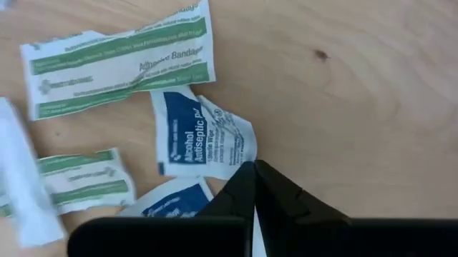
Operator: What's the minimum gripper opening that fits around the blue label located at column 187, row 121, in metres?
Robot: 0.018 m.
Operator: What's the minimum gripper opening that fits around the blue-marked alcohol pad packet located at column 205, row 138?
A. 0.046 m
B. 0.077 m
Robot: A. 0.046 m
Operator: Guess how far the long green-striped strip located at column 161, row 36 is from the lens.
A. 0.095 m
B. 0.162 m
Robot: A. 0.095 m
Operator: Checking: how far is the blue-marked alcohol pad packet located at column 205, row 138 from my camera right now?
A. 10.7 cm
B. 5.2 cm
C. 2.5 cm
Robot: A. 10.7 cm
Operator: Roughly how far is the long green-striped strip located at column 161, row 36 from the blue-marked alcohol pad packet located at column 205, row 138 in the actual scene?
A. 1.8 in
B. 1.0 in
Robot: A. 1.8 in
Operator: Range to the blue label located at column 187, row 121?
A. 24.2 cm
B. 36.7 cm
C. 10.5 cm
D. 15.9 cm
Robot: C. 10.5 cm
